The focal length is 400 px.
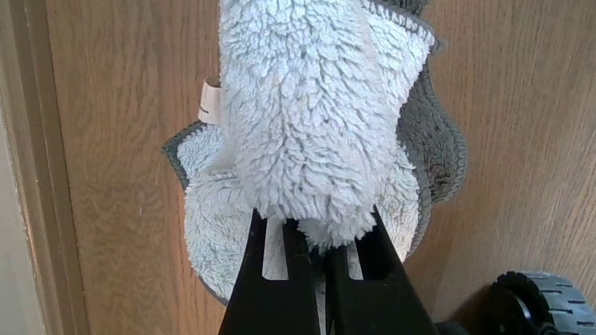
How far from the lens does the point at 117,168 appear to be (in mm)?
432

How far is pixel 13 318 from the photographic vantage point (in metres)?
0.419

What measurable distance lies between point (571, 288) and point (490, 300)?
0.289 ft

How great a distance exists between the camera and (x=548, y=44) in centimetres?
42.9

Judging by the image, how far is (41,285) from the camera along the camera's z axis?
1.461ft

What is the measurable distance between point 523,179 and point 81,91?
50.2cm

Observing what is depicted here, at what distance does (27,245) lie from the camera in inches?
16.53

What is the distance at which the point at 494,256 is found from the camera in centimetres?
50.6

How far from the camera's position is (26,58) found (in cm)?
37.3

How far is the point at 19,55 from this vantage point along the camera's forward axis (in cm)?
36.7

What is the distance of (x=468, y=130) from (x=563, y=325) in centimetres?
22.7

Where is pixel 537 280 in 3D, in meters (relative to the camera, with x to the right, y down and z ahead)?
(0.274, 0.131, 0.465)

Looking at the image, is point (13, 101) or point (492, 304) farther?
point (492, 304)

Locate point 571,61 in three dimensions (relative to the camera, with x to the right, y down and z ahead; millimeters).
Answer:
(288, -112, 436)

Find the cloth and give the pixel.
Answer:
(305, 106)

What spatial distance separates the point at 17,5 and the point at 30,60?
50 millimetres
